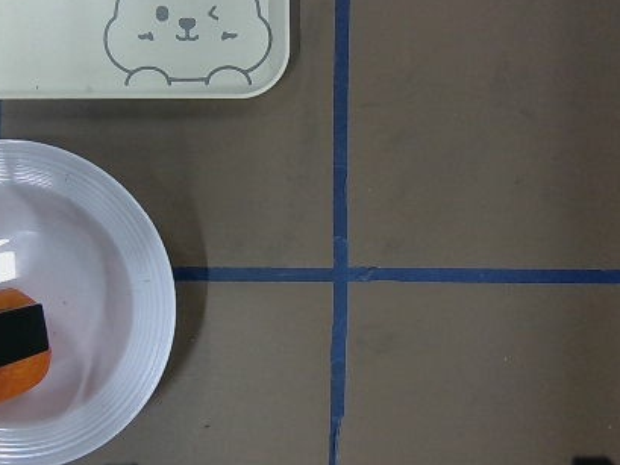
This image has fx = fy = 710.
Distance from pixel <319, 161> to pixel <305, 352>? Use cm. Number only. 13.7
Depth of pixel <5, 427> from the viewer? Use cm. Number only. 48.0
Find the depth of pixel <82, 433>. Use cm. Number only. 48.0
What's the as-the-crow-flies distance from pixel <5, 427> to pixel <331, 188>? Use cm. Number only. 27.8
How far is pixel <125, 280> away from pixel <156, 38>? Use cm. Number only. 17.0
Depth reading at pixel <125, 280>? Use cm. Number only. 47.9
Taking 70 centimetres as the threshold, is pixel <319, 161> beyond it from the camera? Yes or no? no
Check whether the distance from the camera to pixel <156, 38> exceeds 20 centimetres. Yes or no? yes
